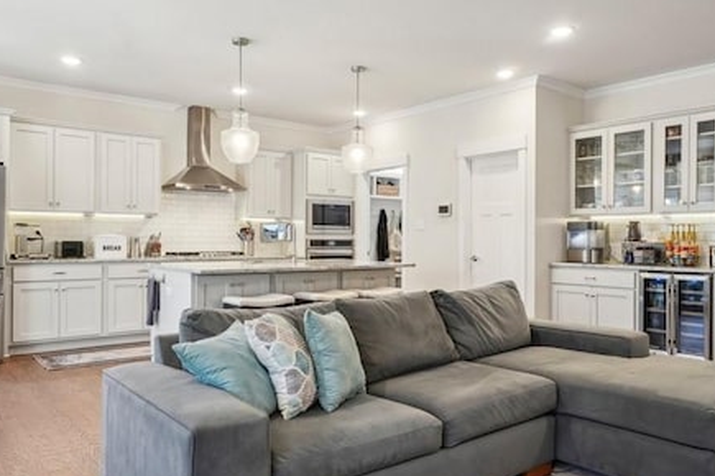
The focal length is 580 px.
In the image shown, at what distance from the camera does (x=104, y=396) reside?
242cm

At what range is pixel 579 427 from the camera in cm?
273

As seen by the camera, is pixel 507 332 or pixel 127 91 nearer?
pixel 507 332

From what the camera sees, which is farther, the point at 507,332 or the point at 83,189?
the point at 83,189

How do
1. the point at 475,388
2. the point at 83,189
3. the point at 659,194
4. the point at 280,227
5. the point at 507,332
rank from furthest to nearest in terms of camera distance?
1. the point at 280,227
2. the point at 83,189
3. the point at 659,194
4. the point at 507,332
5. the point at 475,388

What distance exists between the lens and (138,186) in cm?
658

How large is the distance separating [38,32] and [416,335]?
3.85m

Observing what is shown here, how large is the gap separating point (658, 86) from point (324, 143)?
4.45m

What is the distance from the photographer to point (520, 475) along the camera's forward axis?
8.90ft

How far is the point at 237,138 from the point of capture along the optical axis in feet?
15.2

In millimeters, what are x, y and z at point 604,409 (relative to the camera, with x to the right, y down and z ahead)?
(1132, 788, 2618)

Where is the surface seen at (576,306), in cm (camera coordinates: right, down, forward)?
(214, 67, 561)

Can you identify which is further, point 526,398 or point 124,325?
point 124,325

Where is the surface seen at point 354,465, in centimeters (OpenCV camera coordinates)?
(-1, 81, 205)

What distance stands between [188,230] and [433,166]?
3105mm

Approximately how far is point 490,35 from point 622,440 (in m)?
3.24

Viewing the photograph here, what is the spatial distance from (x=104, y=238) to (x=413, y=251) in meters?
3.48

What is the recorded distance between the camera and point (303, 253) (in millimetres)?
7761

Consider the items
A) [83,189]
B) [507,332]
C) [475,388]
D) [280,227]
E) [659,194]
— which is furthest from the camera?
[280,227]

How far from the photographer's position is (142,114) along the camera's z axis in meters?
6.87

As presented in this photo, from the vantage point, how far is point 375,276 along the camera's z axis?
5.56m

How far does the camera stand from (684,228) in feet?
17.6

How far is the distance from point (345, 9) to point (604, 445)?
3200 millimetres
